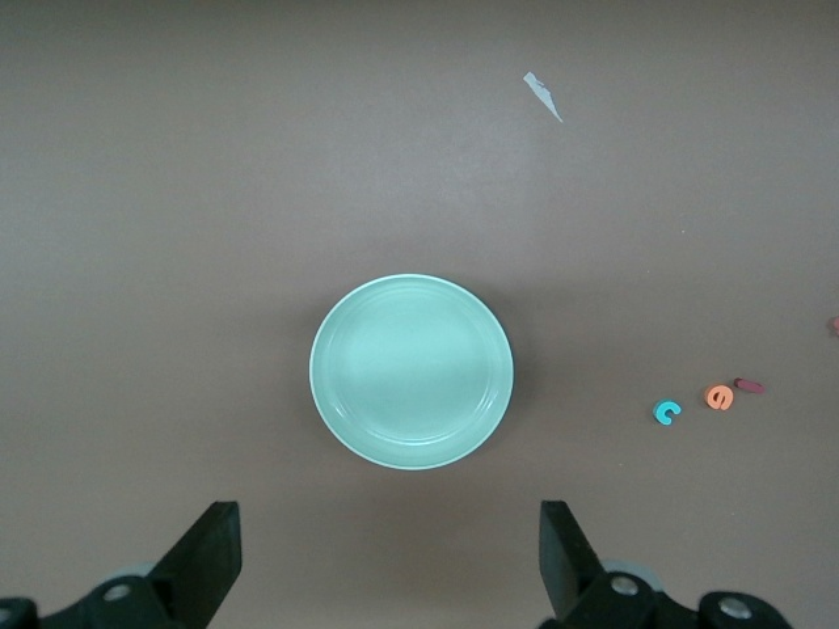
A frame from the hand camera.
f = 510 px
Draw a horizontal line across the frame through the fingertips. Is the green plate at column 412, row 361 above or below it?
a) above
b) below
a) above
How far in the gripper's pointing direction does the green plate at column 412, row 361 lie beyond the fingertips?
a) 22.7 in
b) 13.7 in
b) 13.7 in
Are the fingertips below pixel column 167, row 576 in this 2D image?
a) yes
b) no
b) no
